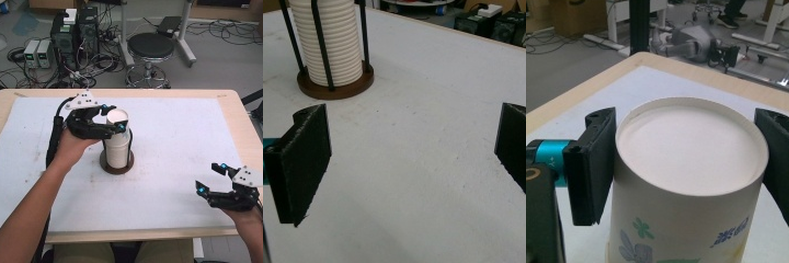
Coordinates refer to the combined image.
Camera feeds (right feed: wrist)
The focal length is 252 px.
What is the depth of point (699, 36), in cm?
189.5
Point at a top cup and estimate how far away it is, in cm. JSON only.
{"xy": [686, 176], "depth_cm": 7.5}
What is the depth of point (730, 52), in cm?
185.6
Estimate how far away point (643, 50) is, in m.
1.389
